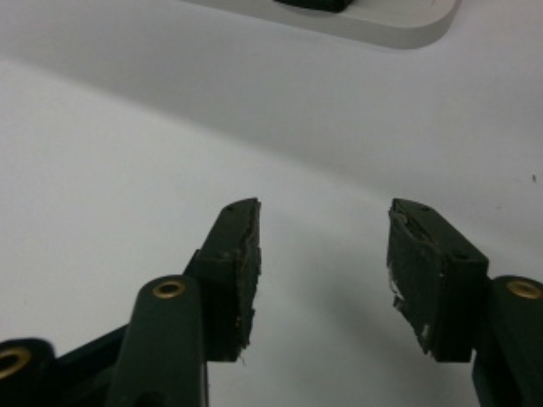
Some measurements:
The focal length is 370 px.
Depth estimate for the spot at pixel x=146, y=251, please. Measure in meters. 0.151 meters.
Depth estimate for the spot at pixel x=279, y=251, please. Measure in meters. 0.140 meters.
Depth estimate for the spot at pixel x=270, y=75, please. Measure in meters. 0.182 meters.
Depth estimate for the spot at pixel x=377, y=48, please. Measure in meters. 0.177 meters.
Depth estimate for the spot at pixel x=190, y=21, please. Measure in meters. 0.213 meters.
